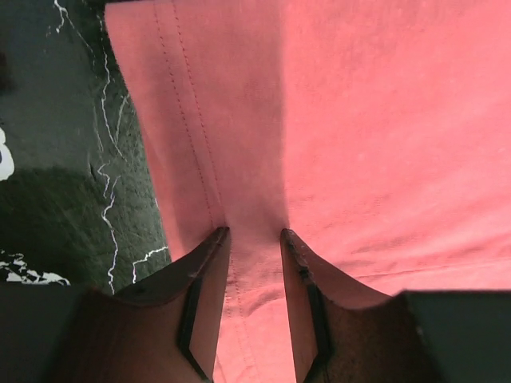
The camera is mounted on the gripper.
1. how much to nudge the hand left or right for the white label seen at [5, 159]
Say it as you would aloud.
left one hundred two millimetres
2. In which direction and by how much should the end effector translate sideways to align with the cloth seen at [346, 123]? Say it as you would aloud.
right forty millimetres
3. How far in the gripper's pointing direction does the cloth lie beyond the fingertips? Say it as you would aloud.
twenty-six millimetres
